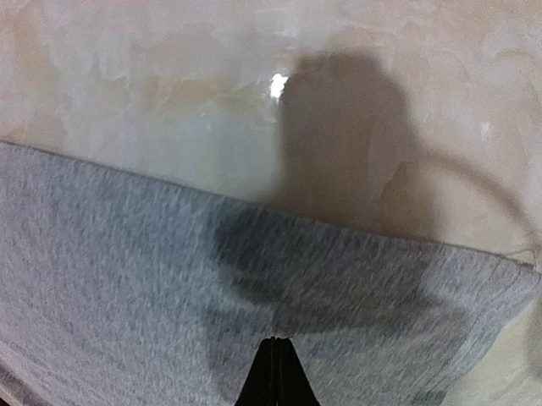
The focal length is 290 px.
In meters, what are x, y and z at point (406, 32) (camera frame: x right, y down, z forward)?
(0.039, -0.050, 0.068)

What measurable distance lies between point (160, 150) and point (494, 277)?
13.2 centimetres

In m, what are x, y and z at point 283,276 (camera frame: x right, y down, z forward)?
(0.004, 0.025, 0.097)

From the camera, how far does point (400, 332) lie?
0.099m

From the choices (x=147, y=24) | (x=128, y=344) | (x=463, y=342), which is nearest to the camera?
(x=147, y=24)

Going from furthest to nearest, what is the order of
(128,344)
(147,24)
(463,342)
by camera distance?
(128,344)
(463,342)
(147,24)

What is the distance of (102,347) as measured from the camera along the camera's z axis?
0.127 meters

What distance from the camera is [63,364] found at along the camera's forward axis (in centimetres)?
14.6

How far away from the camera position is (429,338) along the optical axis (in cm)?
9.9

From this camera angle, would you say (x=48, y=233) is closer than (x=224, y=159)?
No

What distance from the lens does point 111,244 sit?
10.3 cm

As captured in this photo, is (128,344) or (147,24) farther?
(128,344)

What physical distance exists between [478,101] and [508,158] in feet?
0.074

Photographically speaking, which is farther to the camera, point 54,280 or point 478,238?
point 54,280

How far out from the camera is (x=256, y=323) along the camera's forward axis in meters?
0.105

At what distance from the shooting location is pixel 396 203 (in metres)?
0.085

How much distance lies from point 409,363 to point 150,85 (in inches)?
5.89

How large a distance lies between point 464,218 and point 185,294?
106mm

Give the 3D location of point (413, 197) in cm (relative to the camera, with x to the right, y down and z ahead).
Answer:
(4.4, -0.1, 8.3)

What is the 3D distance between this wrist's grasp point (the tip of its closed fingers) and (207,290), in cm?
3.4

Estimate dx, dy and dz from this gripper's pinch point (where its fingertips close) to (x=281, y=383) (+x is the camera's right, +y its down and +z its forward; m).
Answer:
(0.001, -0.006, -0.028)

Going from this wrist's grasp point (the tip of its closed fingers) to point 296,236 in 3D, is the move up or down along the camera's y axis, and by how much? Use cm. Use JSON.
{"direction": "up", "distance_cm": 4.2}

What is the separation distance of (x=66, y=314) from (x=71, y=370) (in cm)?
6.6

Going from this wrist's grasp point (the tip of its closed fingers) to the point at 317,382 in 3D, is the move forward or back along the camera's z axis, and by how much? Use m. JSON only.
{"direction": "forward", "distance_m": 0.020}

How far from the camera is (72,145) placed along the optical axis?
9.3 centimetres

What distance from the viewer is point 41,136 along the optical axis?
0.094 meters

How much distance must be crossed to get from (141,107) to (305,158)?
0.183 ft
